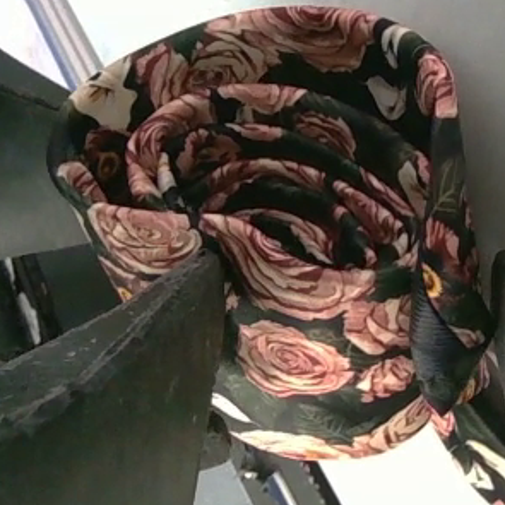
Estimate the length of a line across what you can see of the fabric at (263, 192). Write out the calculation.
Real size: about 9.9 cm
Endpoints: (233, 15), (310, 459)
Size in the image = sqrt((310 - 233)^2 + (459 - 15)^2) = 451 px
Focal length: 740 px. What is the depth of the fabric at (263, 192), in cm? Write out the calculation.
Depth = focal length * real size / size in the image = 740 * 9.9 / 451 = 16.2 cm
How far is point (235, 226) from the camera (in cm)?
13.4
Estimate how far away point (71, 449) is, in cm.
7.2
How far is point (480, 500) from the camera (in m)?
0.199
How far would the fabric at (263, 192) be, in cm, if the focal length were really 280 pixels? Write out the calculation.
Depth = focal length * real size / size in the image = 280 * 9.9 / 451 = 6.1 cm
